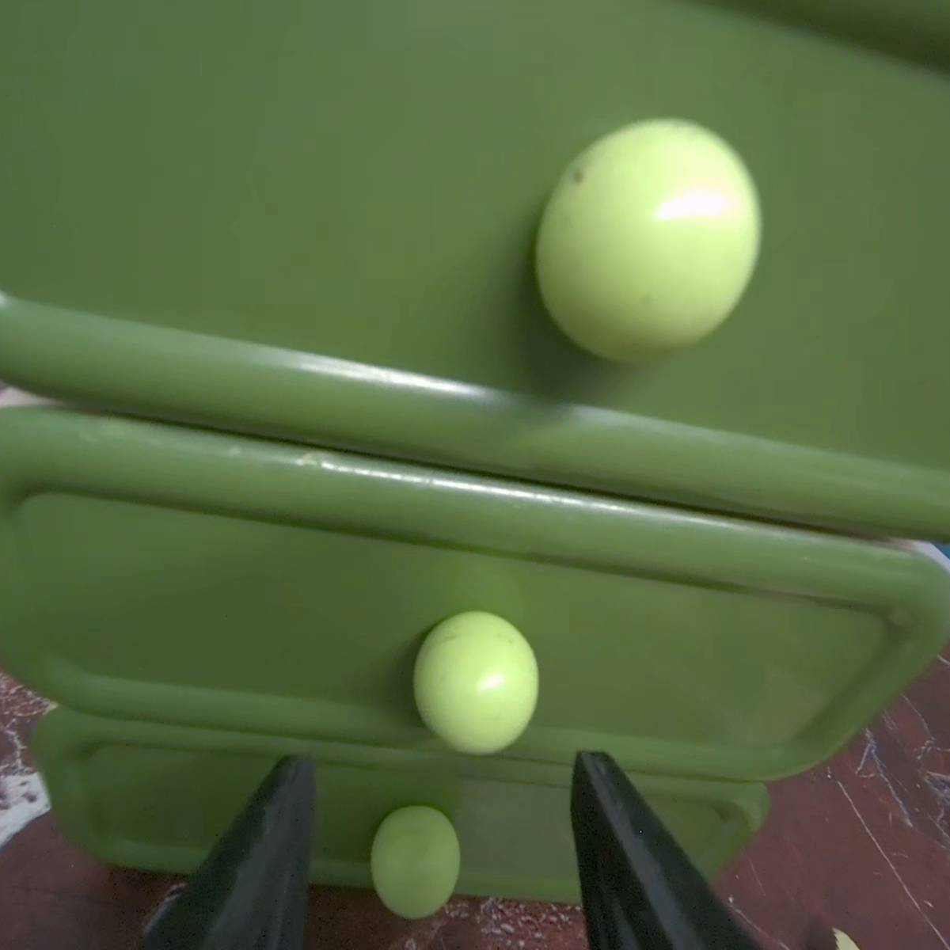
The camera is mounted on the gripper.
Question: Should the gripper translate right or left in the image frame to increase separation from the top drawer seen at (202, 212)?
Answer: right

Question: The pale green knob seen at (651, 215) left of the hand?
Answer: no

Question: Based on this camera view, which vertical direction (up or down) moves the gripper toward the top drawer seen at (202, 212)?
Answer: up

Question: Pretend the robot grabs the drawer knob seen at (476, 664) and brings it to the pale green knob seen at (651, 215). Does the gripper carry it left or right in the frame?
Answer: right

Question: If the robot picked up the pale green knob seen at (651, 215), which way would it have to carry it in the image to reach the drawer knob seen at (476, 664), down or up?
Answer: down

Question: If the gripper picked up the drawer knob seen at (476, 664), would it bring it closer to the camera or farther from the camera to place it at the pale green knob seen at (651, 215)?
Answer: closer

